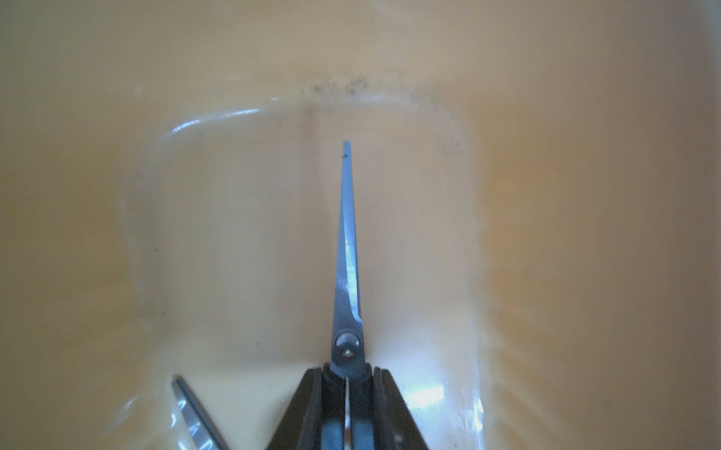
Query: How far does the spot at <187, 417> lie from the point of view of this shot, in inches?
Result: 4.1 inches
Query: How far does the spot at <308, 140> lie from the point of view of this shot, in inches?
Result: 3.7 inches
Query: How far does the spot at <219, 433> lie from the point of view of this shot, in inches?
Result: 4.1 inches
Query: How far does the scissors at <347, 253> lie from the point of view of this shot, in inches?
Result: 3.6 inches
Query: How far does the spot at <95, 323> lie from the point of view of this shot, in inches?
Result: 3.8 inches
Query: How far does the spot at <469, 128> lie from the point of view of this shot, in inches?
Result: 3.6 inches
